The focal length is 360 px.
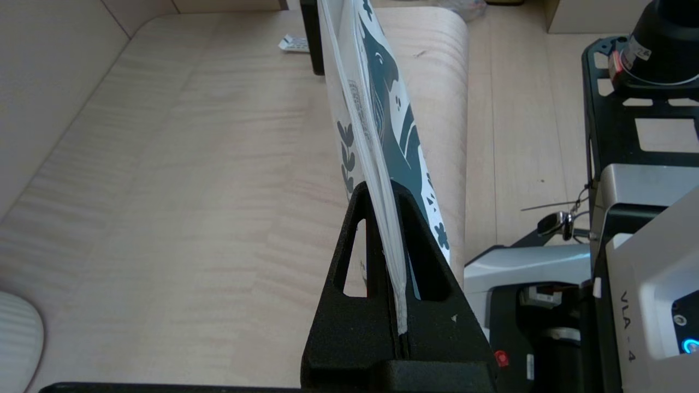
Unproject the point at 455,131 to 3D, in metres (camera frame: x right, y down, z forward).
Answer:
(0.080, -0.055, 0.278)

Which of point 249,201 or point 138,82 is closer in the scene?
point 249,201

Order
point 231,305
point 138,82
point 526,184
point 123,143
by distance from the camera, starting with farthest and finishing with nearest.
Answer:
point 526,184 > point 138,82 > point 123,143 > point 231,305

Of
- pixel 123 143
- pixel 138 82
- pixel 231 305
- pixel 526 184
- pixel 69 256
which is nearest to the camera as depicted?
pixel 231 305

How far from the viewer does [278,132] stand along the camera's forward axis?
28.7cm

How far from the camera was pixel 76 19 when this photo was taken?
1.068 ft

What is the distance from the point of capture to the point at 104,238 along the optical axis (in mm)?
259

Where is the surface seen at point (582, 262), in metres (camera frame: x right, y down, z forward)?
(0.418, 0.108, 0.645)

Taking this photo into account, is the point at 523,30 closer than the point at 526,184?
No

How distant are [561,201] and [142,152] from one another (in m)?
1.052

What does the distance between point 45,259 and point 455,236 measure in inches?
11.53

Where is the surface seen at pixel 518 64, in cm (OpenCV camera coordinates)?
(60.3, -50.1, 129.0)

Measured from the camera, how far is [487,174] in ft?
3.521

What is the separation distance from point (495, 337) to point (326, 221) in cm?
55.0

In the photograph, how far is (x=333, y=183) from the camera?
25.8 centimetres

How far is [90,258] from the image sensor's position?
0.827ft

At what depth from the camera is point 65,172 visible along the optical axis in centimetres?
29.6

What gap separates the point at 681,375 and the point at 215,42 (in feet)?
1.533

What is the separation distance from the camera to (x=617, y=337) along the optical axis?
331 millimetres

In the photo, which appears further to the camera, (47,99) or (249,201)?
(47,99)

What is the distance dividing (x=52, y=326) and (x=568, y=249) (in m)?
0.729

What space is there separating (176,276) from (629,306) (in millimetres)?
377

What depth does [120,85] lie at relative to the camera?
342 millimetres
